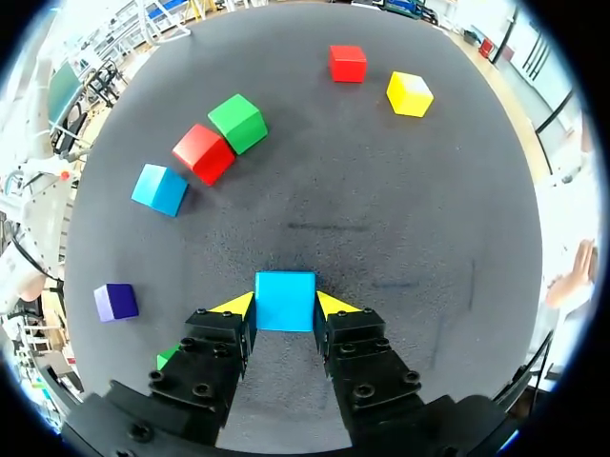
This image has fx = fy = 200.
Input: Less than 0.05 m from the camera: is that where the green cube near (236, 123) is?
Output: Nope
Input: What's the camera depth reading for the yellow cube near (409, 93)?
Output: 0.119 m
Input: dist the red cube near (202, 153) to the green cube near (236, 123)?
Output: 0.031 m
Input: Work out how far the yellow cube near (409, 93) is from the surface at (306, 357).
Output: 0.212 m
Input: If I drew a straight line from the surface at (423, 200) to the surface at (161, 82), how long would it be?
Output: 0.355 m
